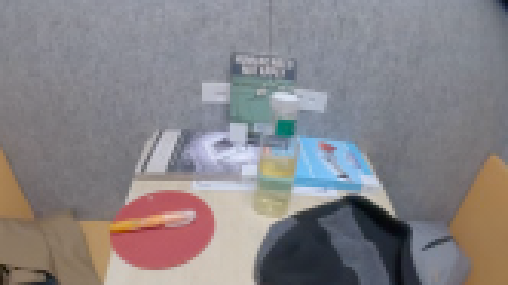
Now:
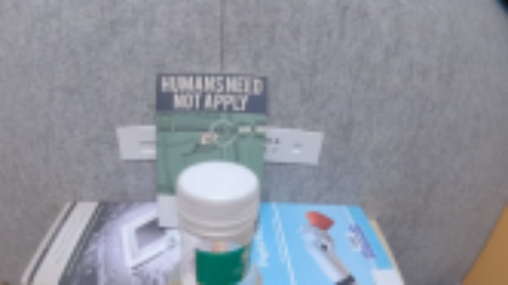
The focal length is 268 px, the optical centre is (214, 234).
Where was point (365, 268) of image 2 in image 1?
[355, 172]
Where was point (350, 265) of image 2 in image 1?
[345, 169]
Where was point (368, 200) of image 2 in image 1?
[359, 139]
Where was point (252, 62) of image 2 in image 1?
[286, 51]
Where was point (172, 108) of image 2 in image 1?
[241, 73]
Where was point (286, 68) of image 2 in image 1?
[306, 55]
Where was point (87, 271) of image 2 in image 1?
[186, 163]
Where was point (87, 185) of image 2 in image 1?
[173, 118]
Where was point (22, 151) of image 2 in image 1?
[123, 93]
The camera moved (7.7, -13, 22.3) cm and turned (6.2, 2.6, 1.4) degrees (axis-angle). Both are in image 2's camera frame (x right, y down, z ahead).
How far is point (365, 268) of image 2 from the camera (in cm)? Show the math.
Match in image 1: (355, 172)
Lens distortion: too large to triangulate
Depth by eye ≈ 31.5 cm
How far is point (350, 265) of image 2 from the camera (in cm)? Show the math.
Match in image 1: (345, 169)
Lens distortion: too large to triangulate
Depth by eye ≈ 32.0 cm
